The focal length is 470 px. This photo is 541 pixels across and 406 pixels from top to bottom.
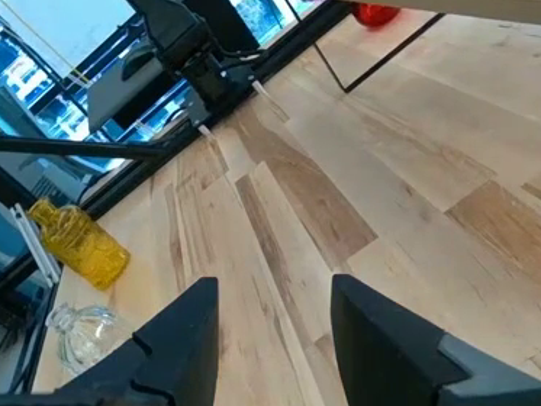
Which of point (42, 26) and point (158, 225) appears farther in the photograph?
point (42, 26)

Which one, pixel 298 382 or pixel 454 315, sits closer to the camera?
pixel 454 315

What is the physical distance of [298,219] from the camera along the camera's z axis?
43.3 centimetres

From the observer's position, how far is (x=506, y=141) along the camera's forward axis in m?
0.348

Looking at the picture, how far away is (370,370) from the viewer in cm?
8.1

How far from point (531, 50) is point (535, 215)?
0.185 m

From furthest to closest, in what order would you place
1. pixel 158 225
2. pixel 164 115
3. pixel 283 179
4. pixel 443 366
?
1. pixel 164 115
2. pixel 158 225
3. pixel 283 179
4. pixel 443 366

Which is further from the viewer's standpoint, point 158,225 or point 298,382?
point 158,225

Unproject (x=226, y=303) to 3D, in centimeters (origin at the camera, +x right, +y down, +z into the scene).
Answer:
(-3.9, 8.8, 40.6)

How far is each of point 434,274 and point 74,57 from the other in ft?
11.312

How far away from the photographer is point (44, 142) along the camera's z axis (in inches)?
28.05

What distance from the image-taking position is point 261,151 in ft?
1.910

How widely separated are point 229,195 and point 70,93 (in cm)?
324.5

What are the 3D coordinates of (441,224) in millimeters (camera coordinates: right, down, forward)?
(115, 15, 330)

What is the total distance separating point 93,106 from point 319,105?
838 mm

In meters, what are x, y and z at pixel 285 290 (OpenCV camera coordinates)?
(0.011, 0.070, 0.376)

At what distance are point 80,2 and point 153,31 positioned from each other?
2.856m

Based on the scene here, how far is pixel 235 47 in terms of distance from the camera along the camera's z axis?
1.128 metres

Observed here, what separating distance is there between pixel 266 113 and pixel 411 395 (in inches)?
23.90

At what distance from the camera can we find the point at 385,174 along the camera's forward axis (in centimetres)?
40.5

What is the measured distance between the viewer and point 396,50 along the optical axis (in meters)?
0.552

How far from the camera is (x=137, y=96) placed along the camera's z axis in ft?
3.540

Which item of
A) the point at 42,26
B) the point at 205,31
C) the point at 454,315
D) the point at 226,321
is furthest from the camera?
the point at 42,26
